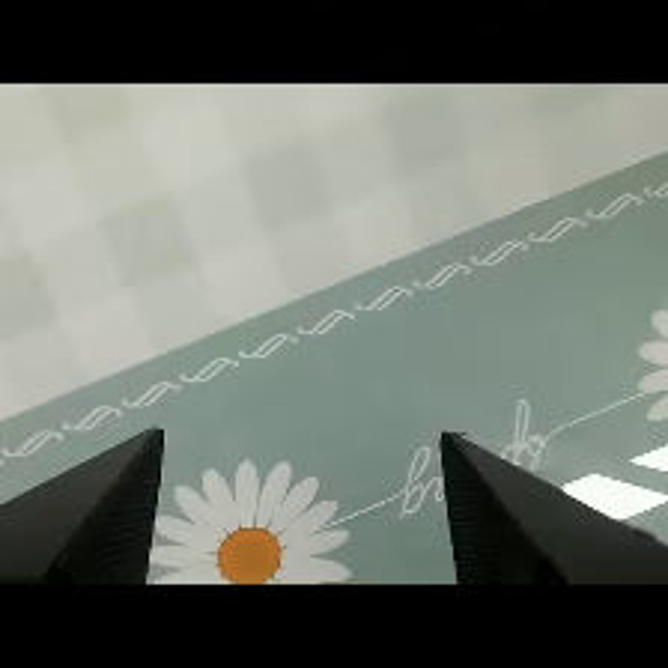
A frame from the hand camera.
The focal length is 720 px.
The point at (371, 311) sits 39.6 cm from the camera.
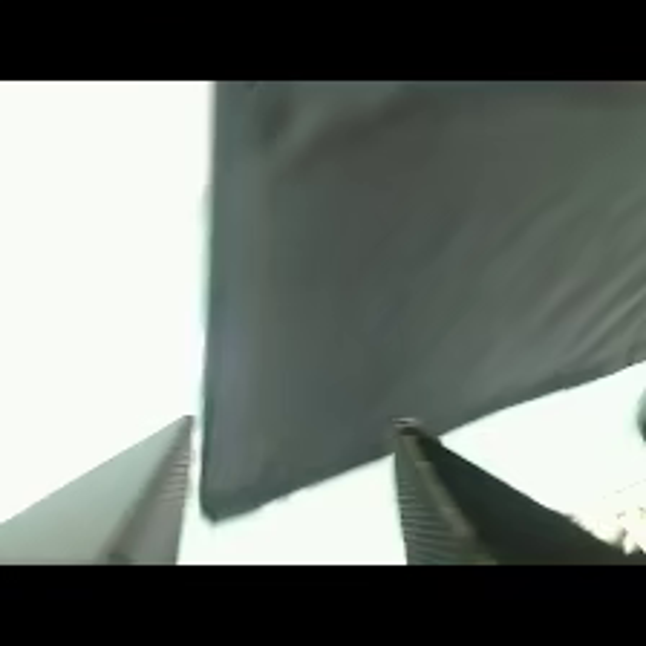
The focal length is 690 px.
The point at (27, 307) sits 24.1 cm from the camera.
